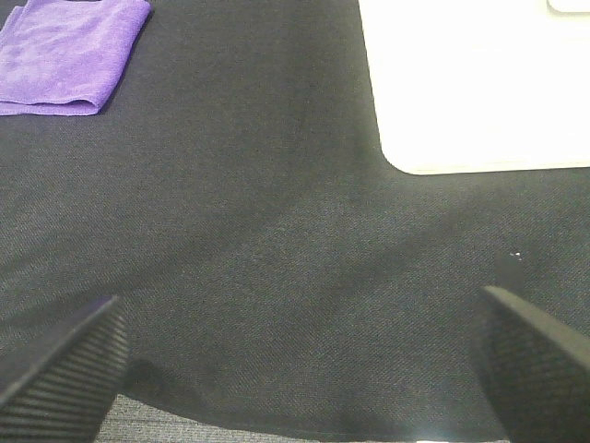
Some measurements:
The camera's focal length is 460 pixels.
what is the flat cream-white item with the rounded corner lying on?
on the black fabric
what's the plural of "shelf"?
The plural of "shelf" is "shelves".
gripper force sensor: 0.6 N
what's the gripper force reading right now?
0.6 N
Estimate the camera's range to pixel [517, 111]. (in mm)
Approximately 431 mm.
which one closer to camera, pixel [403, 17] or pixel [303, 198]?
Pixel [303, 198].
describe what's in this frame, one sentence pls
A gripper's two ribbed fingers are over a black fabric surface, with a folded purple cloth at the top left and a flat cream-white item with rounded corners at the top right.
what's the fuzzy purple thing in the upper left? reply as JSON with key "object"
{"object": "folded cloth"}
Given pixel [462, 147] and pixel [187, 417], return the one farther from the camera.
Pixel [462, 147].
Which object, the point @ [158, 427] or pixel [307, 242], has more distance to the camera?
Pixel [307, 242].
